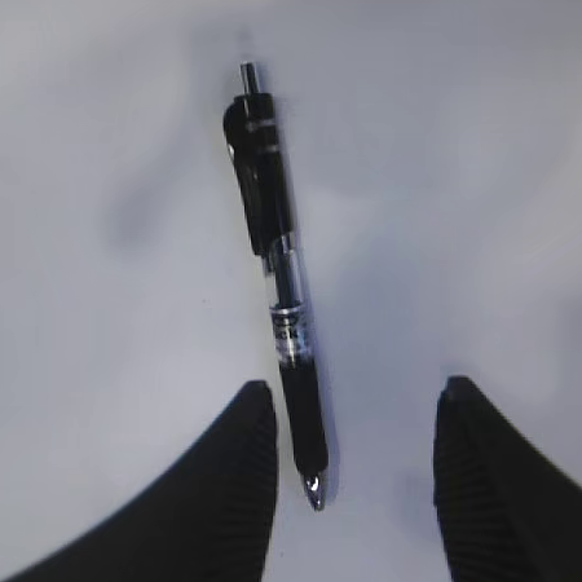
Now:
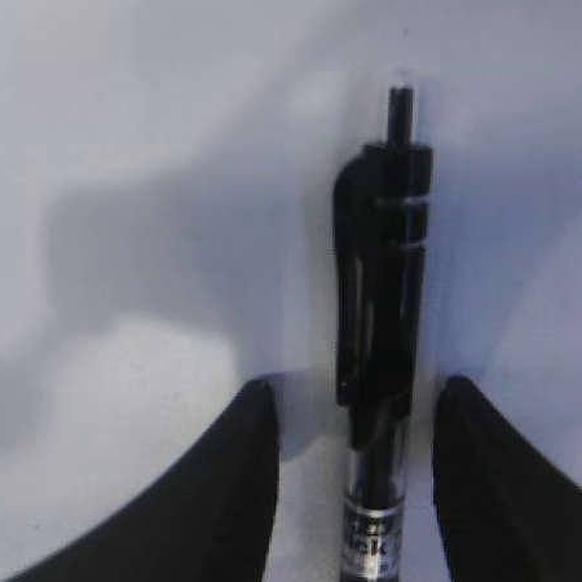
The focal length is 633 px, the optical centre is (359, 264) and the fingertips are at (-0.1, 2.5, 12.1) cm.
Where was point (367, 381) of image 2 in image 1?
[264, 230]
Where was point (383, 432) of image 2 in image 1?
[278, 260]
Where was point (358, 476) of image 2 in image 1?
[275, 291]
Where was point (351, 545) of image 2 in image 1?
[278, 337]
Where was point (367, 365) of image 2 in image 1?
[262, 222]
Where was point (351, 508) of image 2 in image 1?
[273, 313]
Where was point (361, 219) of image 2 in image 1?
[241, 140]
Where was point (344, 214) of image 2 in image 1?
[230, 138]
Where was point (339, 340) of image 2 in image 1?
[245, 214]
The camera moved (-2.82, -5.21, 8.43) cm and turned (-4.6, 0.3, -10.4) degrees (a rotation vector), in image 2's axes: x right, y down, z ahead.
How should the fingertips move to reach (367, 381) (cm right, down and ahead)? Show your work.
Match in image 1: (264, 230)
Lens distortion: small
Without the rotation = (264, 230) rotated by (4.6, -0.3, 10.4) degrees = (272, 162)
Disparity in y = 162 - 381 = -219 px
Pixels from centre = 162 - 264 = -102 px
Depth = (focal length * move down - pixels from centre * move ahead) / disparity = (633 * (-5.21) - (-102) * 8.43) / (-219) = (-3297.93 - (-859.86)) / (-219) = -2438.07 / (-219) = 11.1 cm
Right of the camera = (x - centre x) * depth / focal length = (367 - 359) * 11.1 / 633 = 0.1 cm
Down from the camera = (y - centre y) * depth / focal length = (381 - 264) * 11.1 / 633 = 2.1 cm
From the fingertips = (right, down, depth) - fingertips = (0.1, 2.1, 11.1) - (-0.1, 2.5, 12.1) = (0.2, -0.4, -1.0) cm
Would closing now pinch that exact spot? yes
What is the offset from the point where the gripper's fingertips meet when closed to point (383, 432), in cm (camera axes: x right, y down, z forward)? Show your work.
Match in image 1: (278, 260)
Lens distortion: small
Without the rotation = (278, 260) rotated by (4.6, -0.3, 10.4) degrees = (281, 194)
Disparity in y = 194 - 432 = -238 px
Pixels from centre = 194 - 264 = -70 px
Depth = (focal length * move down - pixels from centre * move ahead) / disparity = (633 * (-5.21) - (-70) * 8.43) / (-238) = (-3297.93 - (-590.1)) / (-238) = -2707.83 / (-238) = 11.4 cm
Right of the camera = (x - centre x) * depth / focal length = (383 - 359) * 11.4 / 633 = 0.4 cm
Down from the camera = (y - centre y) * depth / focal length = (432 - 264) * 11.4 / 633 = 3.0 cm
From the fingertips = (right, down, depth) - fingertips = (0.4, 3.0, 11.4) - (-0.1, 2.5, 12.1) = (0.5, 0.5, -0.7) cm
Would closing now pinch that exact spot? yes
